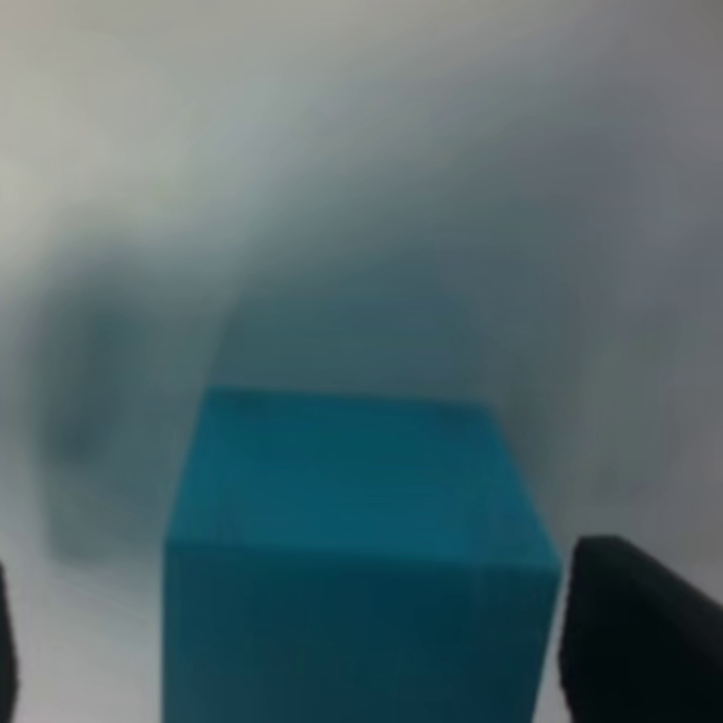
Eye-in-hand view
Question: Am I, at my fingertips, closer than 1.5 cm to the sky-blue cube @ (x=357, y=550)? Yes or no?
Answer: No

